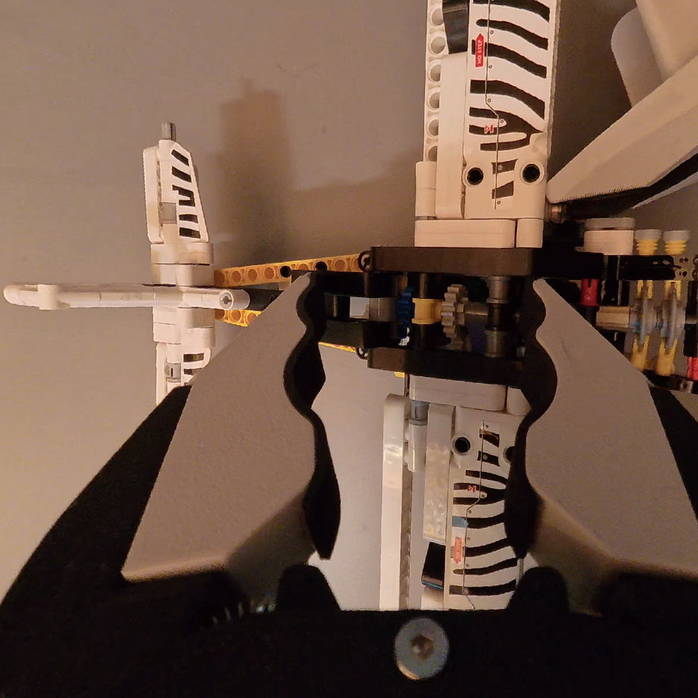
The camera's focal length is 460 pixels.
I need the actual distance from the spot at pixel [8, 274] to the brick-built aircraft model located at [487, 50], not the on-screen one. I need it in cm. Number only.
26.4
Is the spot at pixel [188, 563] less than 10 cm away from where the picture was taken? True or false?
True
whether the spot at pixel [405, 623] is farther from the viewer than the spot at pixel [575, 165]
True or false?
False
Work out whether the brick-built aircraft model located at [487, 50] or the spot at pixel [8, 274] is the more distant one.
spot at pixel [8, 274]
